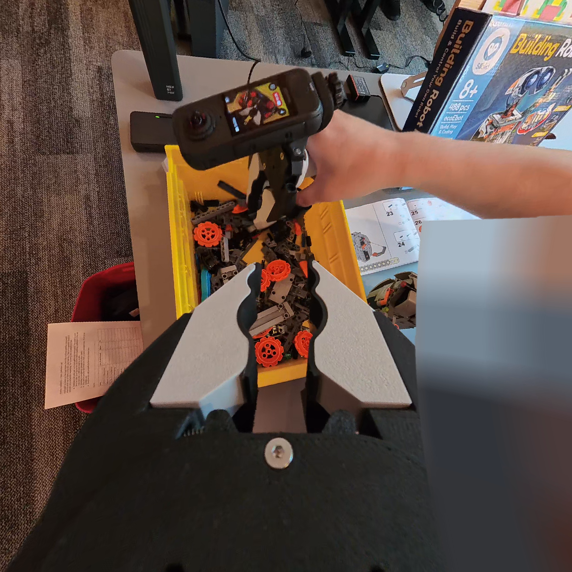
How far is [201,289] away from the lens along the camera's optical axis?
336 millimetres

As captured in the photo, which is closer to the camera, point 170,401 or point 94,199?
point 170,401

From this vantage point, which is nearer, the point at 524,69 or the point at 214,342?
the point at 214,342

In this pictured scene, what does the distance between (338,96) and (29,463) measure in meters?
1.284

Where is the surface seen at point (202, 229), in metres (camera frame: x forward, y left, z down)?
(0.352, 0.123, -0.083)

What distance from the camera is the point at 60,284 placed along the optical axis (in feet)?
3.014

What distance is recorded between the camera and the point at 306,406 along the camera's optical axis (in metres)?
0.346

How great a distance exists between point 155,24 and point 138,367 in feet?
1.489

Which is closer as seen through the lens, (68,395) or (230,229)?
(230,229)

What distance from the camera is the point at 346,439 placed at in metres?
0.052

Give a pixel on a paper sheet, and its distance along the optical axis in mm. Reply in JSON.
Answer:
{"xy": [89, 362], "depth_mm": 687}

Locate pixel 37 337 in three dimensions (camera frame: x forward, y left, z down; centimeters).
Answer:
(86.4, 89.4, 18.7)

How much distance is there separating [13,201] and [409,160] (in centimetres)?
140.8

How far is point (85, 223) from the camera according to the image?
3.250ft

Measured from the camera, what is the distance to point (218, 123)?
17.8 cm

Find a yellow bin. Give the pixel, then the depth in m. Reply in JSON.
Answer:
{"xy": [182, 247], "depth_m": 0.281}

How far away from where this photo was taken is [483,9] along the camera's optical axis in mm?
338

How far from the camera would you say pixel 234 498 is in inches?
1.73

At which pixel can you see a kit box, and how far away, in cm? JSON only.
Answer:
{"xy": [495, 77], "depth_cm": 34.0}

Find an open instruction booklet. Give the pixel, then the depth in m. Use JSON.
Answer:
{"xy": [383, 235], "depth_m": 0.432}

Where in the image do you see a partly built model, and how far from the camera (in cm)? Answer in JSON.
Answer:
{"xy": [393, 297], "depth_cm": 31.6}

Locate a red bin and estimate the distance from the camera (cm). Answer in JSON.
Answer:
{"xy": [105, 294], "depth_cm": 81.9}

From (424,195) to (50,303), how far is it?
49.74 inches
